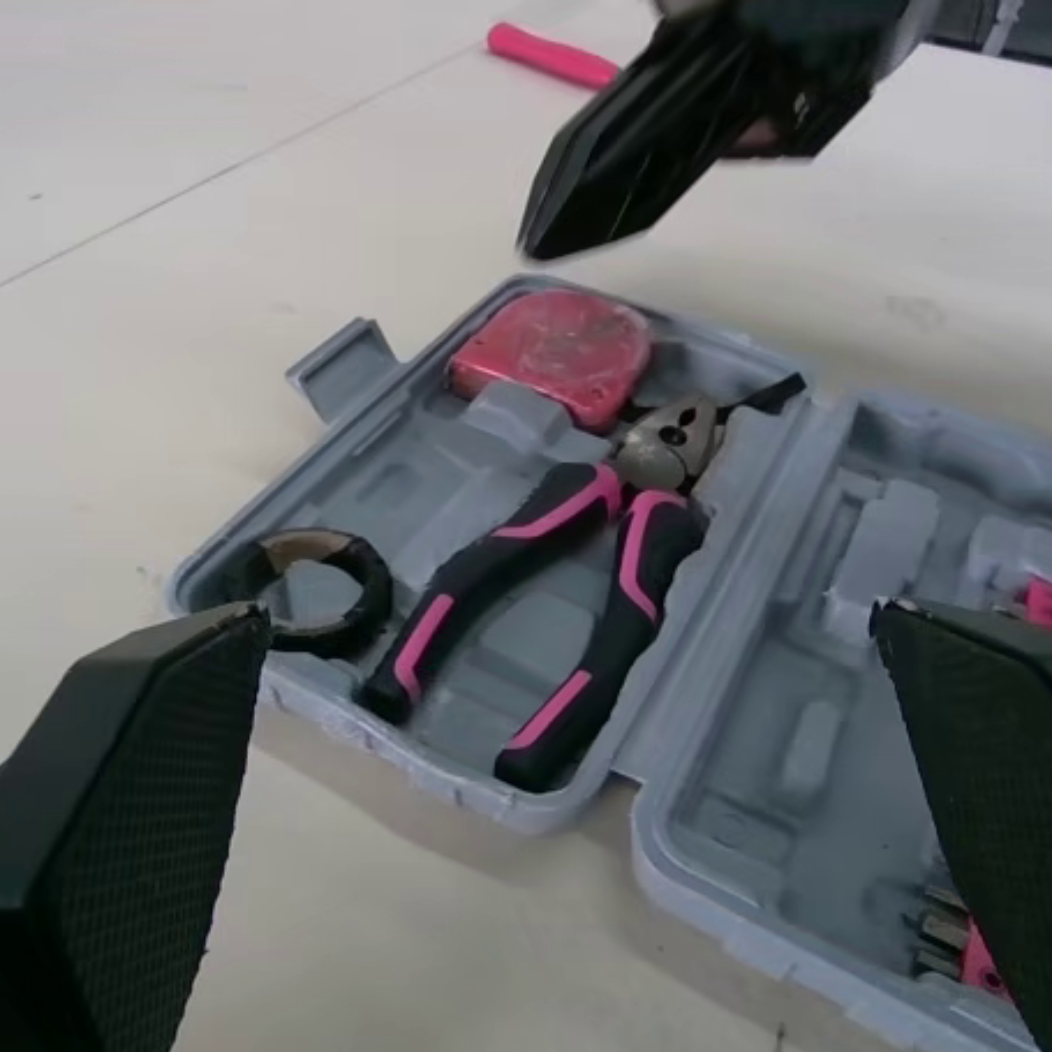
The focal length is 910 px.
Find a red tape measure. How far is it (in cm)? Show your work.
Position in the image: (556, 347)
Edge pixels: (477, 331), (642, 376)
Size in pixels = sqrt((642 - 477)**2 + (376 - 331)**2) = 171 px
True size ~ 5.9 cm
Depth = focal length * true size / size in pixels = 910 * 5.9 / 171 = 31.4 cm
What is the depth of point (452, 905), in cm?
19.5
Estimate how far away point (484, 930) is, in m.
0.191
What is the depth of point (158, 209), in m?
0.422
